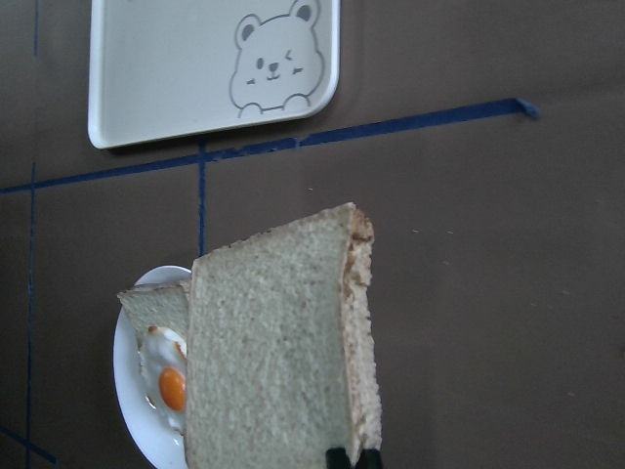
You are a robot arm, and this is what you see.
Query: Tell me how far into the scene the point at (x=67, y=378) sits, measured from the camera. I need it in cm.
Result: Approximately 61.3 centimeters
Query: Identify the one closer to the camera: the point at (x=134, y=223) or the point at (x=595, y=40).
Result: The point at (x=595, y=40)
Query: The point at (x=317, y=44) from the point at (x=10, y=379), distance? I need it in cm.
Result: Approximately 70.6 centimeters
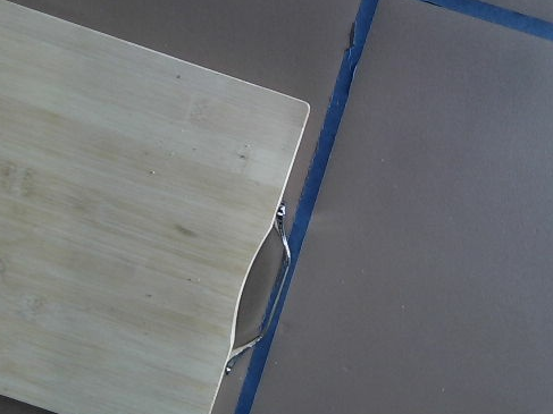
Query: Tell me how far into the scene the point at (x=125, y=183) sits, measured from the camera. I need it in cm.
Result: Approximately 32.7 centimeters
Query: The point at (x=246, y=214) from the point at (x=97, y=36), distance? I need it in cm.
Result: Approximately 14.1 centimeters
